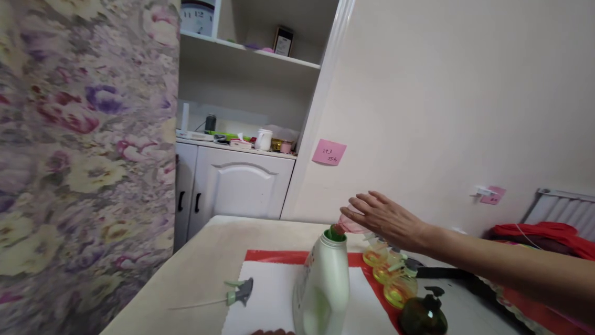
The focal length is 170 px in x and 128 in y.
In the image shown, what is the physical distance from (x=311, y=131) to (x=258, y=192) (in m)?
0.458

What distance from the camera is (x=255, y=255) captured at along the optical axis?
592mm

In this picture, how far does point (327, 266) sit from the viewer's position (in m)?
0.345

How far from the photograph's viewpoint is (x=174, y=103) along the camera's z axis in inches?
16.18

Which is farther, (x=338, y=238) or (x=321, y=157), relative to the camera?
(x=321, y=157)

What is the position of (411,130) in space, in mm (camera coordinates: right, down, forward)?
(535, -228, 758)

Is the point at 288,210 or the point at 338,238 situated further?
the point at 288,210

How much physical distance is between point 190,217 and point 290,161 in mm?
602

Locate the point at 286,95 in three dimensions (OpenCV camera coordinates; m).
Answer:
(-0.071, -0.636, 1.159)

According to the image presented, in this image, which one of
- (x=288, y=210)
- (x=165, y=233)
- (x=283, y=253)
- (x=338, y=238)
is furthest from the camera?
(x=288, y=210)

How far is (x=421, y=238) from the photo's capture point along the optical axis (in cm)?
22.5

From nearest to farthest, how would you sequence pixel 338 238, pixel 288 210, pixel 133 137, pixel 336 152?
pixel 338 238
pixel 133 137
pixel 336 152
pixel 288 210

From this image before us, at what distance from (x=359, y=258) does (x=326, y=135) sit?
677 millimetres

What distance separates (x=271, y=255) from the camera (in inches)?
23.55

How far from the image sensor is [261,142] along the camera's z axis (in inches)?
32.53

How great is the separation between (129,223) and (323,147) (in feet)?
2.311

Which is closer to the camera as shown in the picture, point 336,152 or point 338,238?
point 338,238

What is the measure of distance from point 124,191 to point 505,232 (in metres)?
1.842

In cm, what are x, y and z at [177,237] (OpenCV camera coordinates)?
(-60.3, 46.8, 91.3)

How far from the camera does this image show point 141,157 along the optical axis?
42.6 centimetres

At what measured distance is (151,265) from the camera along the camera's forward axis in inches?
20.96

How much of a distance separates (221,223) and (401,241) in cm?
73.2

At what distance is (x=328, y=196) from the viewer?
34.26 inches
